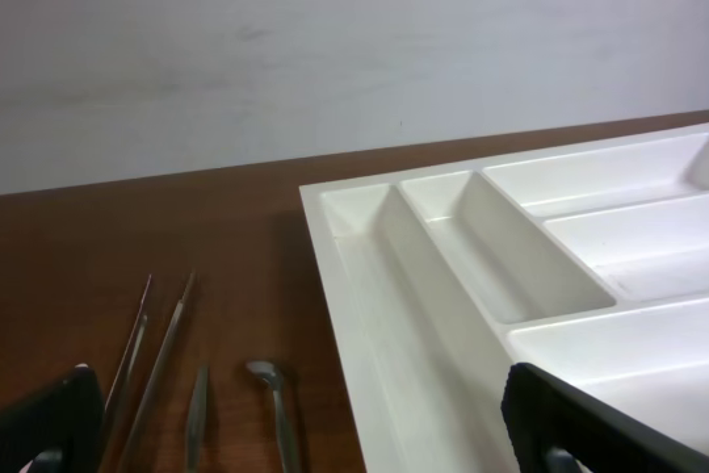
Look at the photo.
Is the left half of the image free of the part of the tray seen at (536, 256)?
yes
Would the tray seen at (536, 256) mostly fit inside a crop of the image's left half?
no
